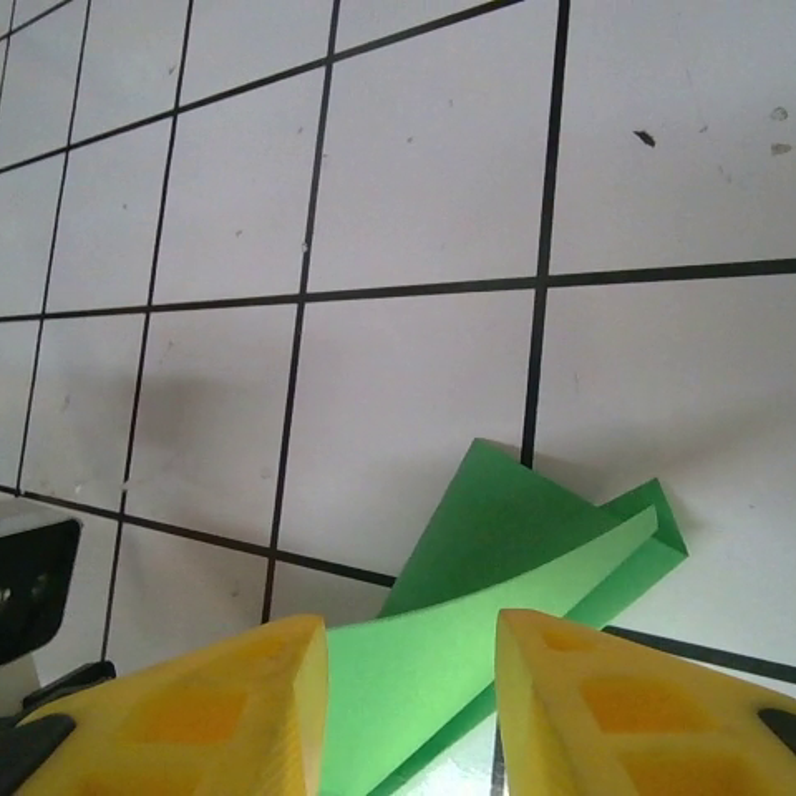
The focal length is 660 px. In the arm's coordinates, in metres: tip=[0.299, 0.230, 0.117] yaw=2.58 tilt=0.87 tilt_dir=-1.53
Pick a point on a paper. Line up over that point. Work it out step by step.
Paper: pixel (511, 539)
Where the gripper would land: (621, 595)
Offset right in the image ~ -0.030 m
Offset up in the image ~ 0.016 m
Image right, in the arm's axes = (cos(yaw), sin(yaw)) = (cos(2.58), sin(2.58)) = (-0.846, 0.533)
Image up, in the arm's axes = (-sin(yaw), cos(yaw)) = (-0.533, -0.846)
Move = offset right * image right + offset up * image up = -0.030 * (-0.846, 0.533) + 0.016 * (-0.533, -0.846) = (0.017, -0.030) m
Goal = tip + move = (0.299, 0.230) + (0.017, -0.030) = (0.316, 0.200) m
Distance to move = sqrt(0.017**2 + (-0.030)**2) = 0.034 m
Lined up before the move (within 0.02 m)? 0.034 >= 0.02, so no
